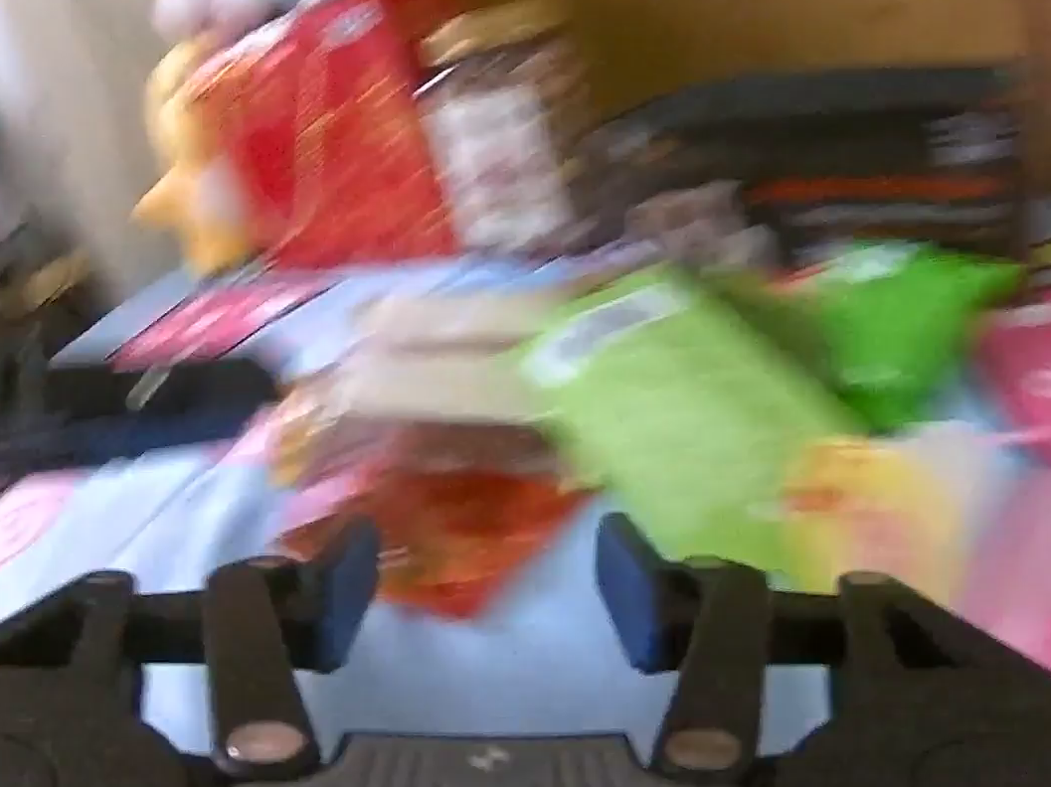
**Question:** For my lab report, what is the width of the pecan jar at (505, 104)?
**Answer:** 3.9 inches

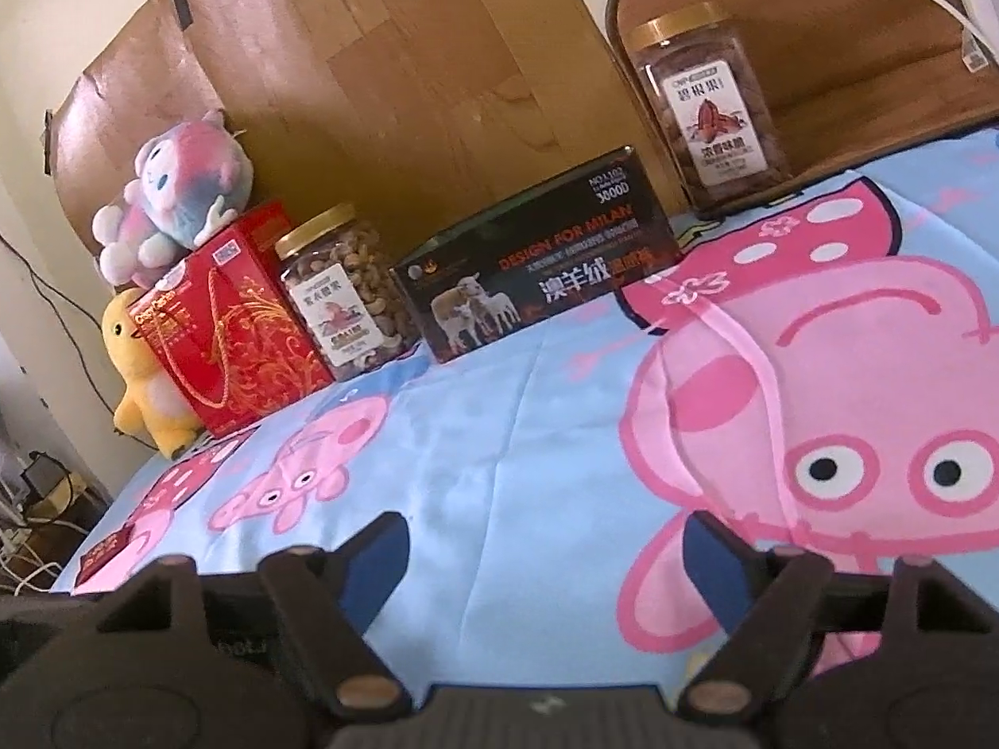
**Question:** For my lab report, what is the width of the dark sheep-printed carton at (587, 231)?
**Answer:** 3.5 inches

